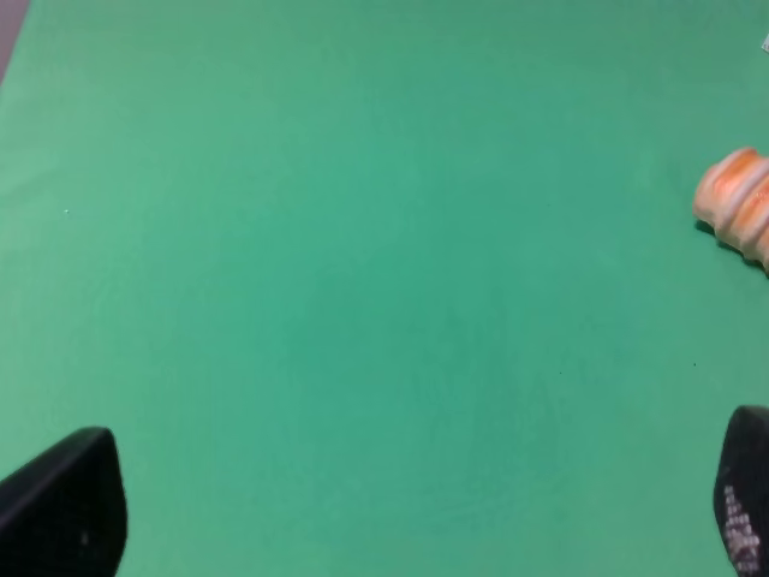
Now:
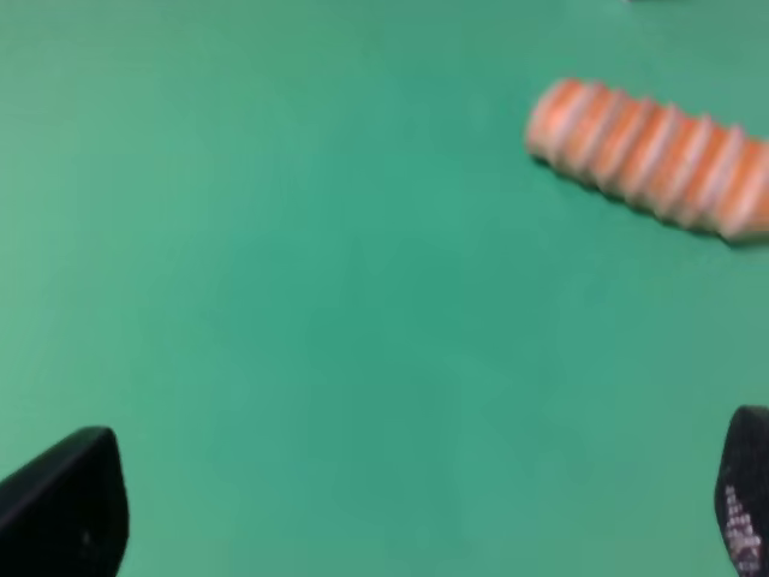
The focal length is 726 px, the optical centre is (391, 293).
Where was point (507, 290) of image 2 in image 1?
[653, 347]
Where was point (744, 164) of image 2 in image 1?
out of view
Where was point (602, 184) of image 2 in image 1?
[766, 260]
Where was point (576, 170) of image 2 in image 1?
[741, 241]
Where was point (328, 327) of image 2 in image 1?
[469, 349]
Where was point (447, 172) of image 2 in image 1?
[606, 223]
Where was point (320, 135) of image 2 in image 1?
[486, 169]
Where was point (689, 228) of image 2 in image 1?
out of view
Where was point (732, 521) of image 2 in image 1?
on the gripper
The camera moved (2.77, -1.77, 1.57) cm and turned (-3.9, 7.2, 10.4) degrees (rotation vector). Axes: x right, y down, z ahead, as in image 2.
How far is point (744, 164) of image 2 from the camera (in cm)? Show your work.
In image 1: out of view, so can't triangulate
Depth by eye: about 38.5 cm
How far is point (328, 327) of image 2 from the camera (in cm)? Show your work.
In image 1: (469, 349)
Lens distortion: small
Corrected for the turn = (469, 349) rotated by (3.9, -7.2, -10.4) degrees = (382, 293)
Disparity in x = 382 - 328 = 54 px
Pixels from centre = 382 - 391 = -9 px
Depth = (focal length * move right - pixels from centre * move ahead) / disparity = (726 * 2.77 - (-9) * 1.57) / 54 = (2011.02 - (-14.13)) / 54 = 2025.15 / 54 = 37.5 cm
